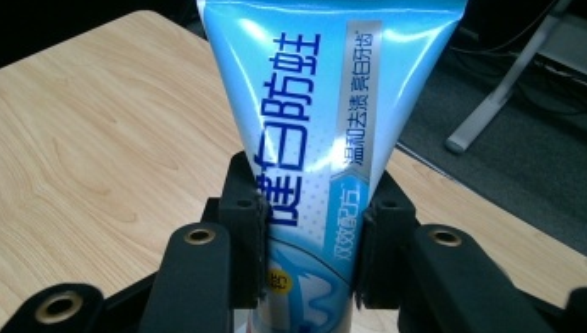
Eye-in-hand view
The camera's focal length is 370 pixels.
The 3D distance between the soft blue-and-white plastic toothpaste tube at pixel (323, 116) and the surface at (241, 237) comes to 1.3 inches.
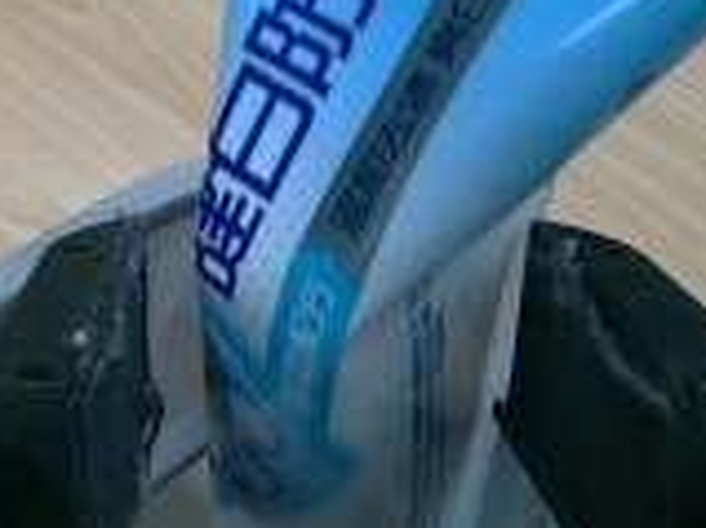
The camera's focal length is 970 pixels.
The 3D distance between the surface at (348, 68) and the surface at (348, 339) comes to 0.9 inches.
